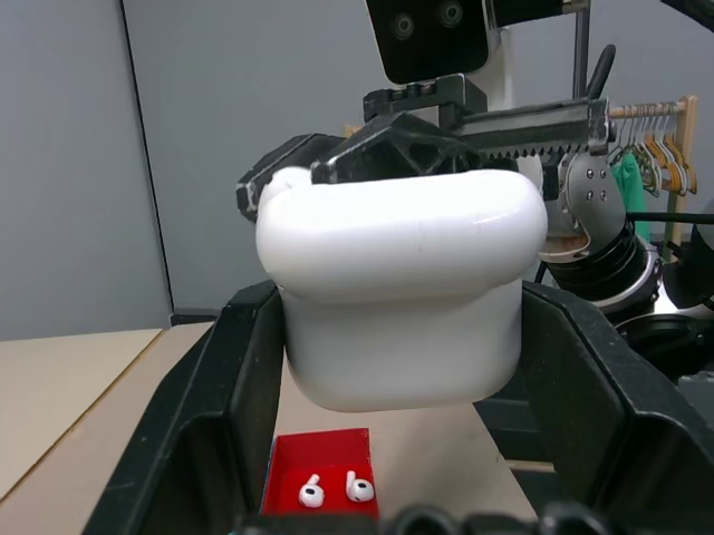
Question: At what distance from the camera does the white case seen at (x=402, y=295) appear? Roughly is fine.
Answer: 8 centimeters

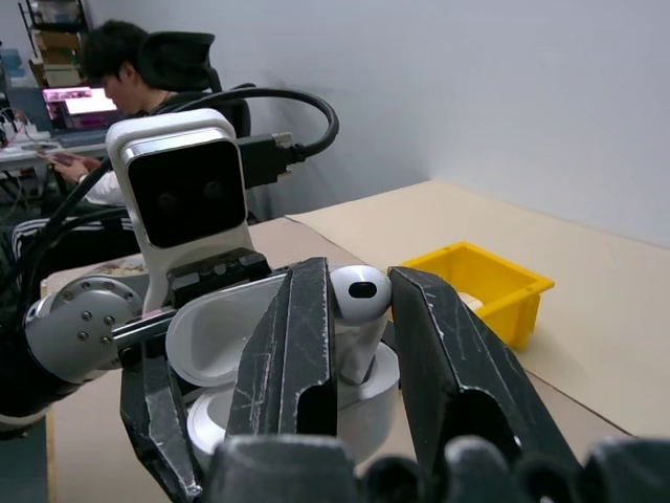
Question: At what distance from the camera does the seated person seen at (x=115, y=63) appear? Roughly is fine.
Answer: 114 centimeters

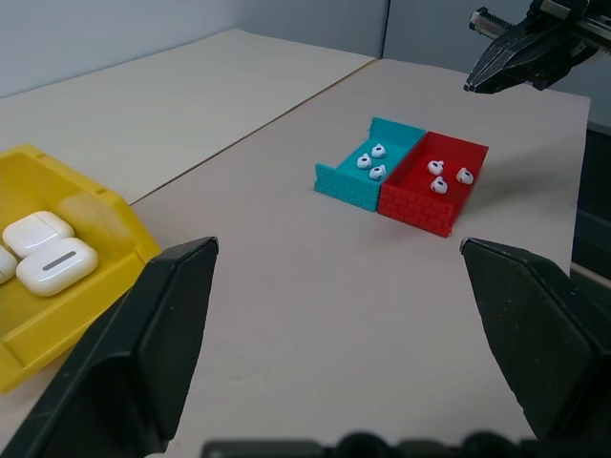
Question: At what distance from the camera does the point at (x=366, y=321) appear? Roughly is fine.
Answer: 26 centimeters

